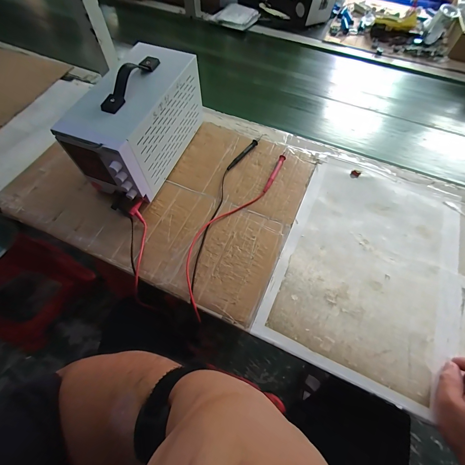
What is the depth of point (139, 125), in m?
0.43
